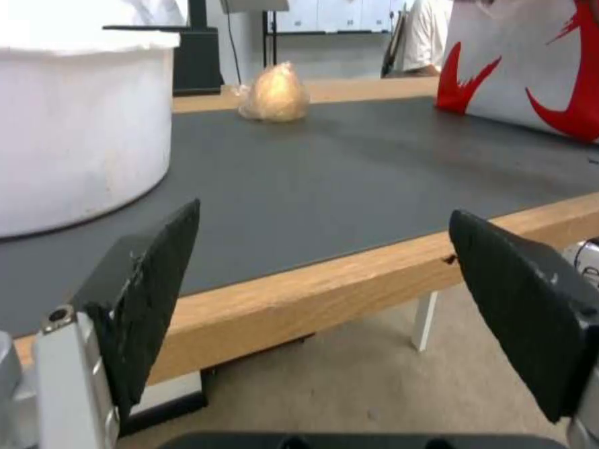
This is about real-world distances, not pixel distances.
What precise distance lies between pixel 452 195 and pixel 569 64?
9.88 inches

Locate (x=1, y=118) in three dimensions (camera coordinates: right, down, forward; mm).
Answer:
(-175, -47, 189)

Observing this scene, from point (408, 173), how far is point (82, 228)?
0.29 meters

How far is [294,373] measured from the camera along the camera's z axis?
1196mm

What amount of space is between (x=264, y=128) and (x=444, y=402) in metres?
1.02

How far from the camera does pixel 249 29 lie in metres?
2.78

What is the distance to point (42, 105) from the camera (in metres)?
0.19

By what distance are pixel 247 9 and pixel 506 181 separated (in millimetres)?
1880

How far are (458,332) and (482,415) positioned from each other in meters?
0.32

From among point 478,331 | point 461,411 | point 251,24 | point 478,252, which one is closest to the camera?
point 478,252

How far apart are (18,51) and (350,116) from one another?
0.42 metres

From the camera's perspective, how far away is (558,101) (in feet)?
1.38

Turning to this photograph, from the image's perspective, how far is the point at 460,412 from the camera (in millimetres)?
1091

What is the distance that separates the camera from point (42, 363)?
0.07 m

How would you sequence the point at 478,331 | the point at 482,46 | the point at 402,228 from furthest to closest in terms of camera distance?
the point at 478,331 → the point at 482,46 → the point at 402,228

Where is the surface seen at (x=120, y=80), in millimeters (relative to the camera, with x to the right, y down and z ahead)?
(-122, -74, 219)

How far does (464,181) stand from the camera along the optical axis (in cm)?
32.0

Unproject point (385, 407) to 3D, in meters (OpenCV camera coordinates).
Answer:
(0.290, 0.463, 1.103)

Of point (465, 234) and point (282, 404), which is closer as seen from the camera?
point (465, 234)

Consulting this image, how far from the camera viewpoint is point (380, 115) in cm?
53.2

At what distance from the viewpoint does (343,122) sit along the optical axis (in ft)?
1.60

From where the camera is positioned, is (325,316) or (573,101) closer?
(325,316)

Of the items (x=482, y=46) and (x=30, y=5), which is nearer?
(x=482, y=46)
